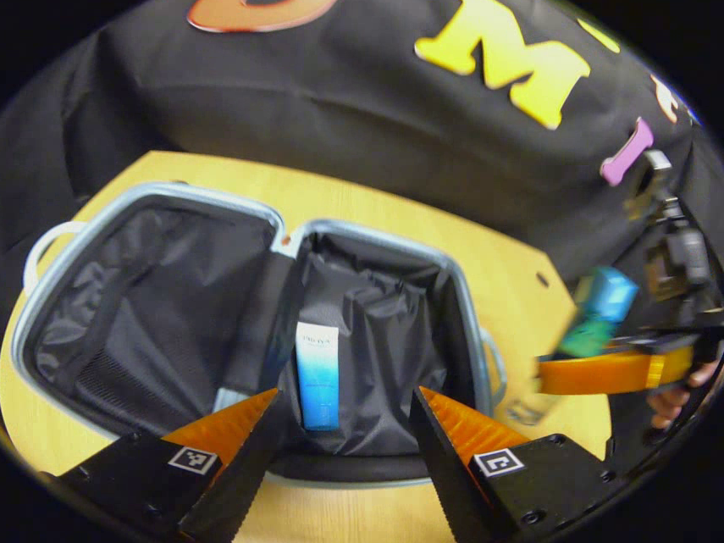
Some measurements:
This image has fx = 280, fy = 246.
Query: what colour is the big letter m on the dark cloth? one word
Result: yellow
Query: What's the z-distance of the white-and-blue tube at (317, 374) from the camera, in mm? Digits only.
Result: 254
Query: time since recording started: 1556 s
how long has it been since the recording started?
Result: 1556 seconds
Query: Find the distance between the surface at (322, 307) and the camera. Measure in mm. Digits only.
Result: 318
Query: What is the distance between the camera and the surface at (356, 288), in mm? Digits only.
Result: 358
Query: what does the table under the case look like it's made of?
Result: it looks like light-coloured wood.
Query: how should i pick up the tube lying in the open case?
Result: grip it gently, don't squeeze
